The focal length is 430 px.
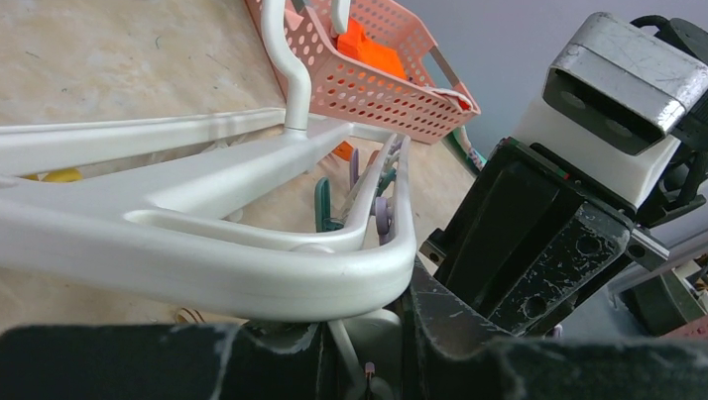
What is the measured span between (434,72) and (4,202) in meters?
0.629

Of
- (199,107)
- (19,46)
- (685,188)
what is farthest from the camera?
(199,107)

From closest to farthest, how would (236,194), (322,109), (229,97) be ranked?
(236,194) → (229,97) → (322,109)

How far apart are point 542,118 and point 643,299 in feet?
2.620

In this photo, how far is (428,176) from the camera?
562 millimetres

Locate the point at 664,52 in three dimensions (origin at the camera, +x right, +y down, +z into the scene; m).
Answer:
(0.096, -0.045, 0.126)

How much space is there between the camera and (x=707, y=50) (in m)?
0.177

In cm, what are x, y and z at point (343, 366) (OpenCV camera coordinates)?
(-0.2, 3.7, 9.6)

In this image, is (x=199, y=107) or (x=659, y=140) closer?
(x=659, y=140)

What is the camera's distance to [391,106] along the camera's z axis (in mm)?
495

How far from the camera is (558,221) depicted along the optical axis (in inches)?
6.49

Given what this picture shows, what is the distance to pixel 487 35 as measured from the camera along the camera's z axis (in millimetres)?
711

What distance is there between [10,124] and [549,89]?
28.1cm

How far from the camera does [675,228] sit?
71.1 centimetres

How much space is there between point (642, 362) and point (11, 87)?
329 millimetres

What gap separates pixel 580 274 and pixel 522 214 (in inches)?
1.24

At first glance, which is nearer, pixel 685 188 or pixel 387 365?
pixel 387 365

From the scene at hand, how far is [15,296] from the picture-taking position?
20.2 centimetres

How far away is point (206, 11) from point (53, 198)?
1.358ft

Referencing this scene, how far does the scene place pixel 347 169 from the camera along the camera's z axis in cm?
44.6

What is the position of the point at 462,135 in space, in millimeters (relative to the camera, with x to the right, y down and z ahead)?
(170, -102, 661)

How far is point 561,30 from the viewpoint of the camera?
26.11 inches

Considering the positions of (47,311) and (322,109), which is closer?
(47,311)
